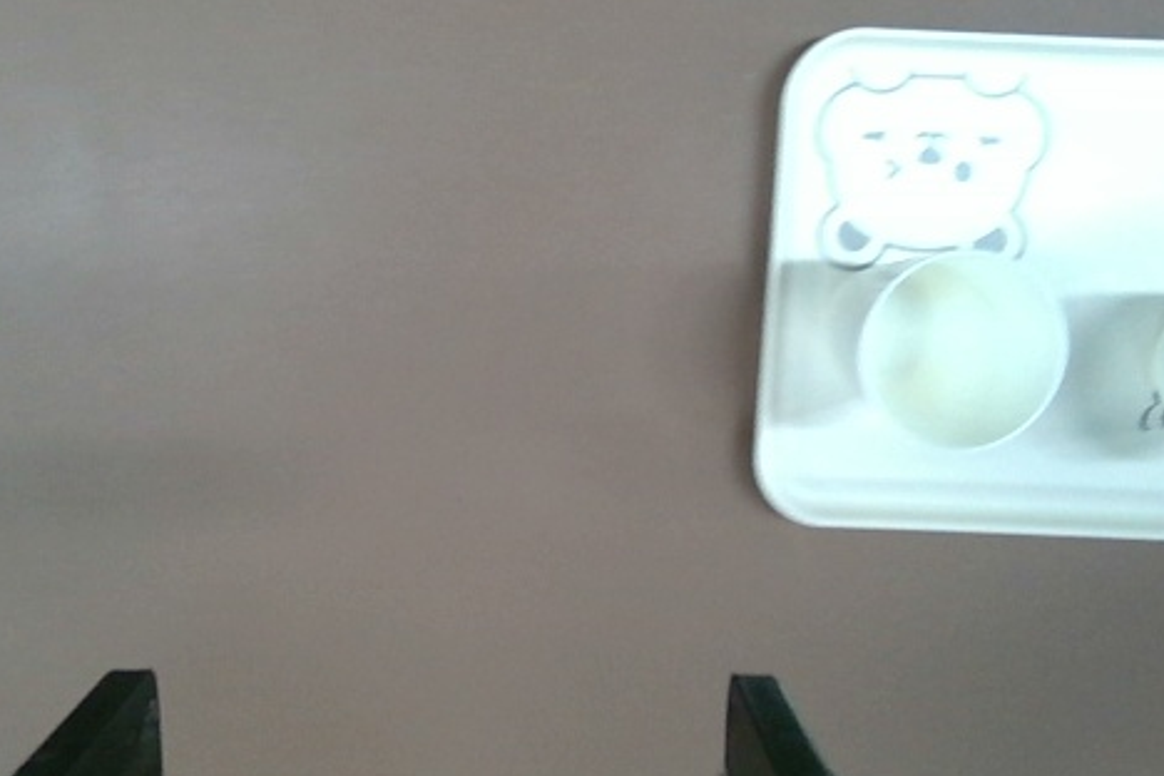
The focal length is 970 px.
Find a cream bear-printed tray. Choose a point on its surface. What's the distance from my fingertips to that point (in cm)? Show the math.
Where the fingertips would meet: at (442, 726), depth ≈ 16.4 cm
Cream bear-printed tray: at (1122, 165), depth ≈ 42.5 cm
Forward = object depth - fingertip depth = 42.5 - 16.4 = 26.1 cm
Right of the fingertips ≈ 28.6 cm
Down from the fingertips ≈ -15.0 cm
Straight-line distance = sqrt(forward^2 + right^2 + down^2) = sqrt(26.1^2 + 28.6^2 + (-15.0)^2) = 41.5 cm
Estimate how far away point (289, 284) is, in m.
0.445
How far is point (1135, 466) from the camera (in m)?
0.445
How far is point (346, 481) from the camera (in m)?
0.457
